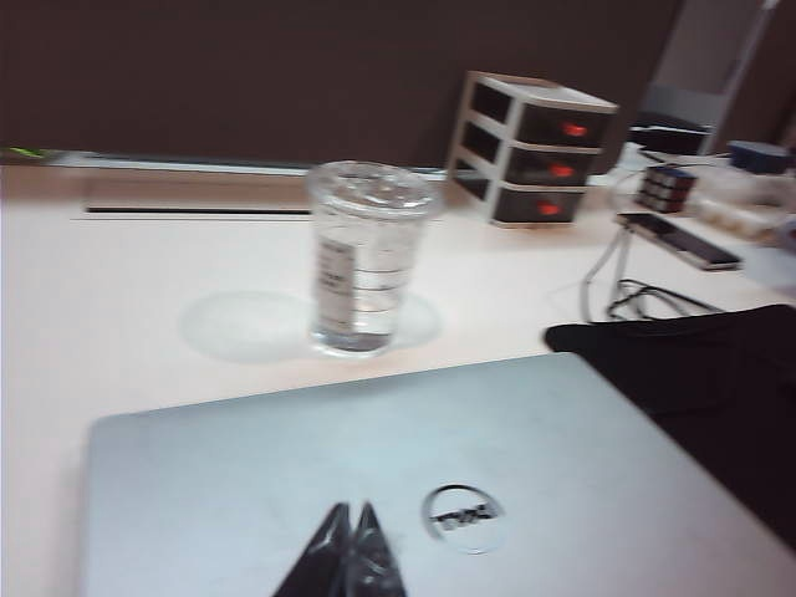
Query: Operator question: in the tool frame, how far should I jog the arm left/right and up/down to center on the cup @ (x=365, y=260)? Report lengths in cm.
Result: To line the gripper up with the cup @ (x=365, y=260) in its own frame, it should move 2.1 cm to the left and 7.5 cm down.
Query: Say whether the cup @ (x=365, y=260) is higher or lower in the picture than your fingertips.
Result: The cup @ (x=365, y=260) is higher in the picture.
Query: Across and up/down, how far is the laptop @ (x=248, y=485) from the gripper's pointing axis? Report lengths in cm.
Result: Shift 6.7 cm to the left and 12.6 cm down.
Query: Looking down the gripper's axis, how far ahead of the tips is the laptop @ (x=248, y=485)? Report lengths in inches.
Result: 4.9 in more.
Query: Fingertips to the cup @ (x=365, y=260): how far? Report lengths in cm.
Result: 27.7 cm away.
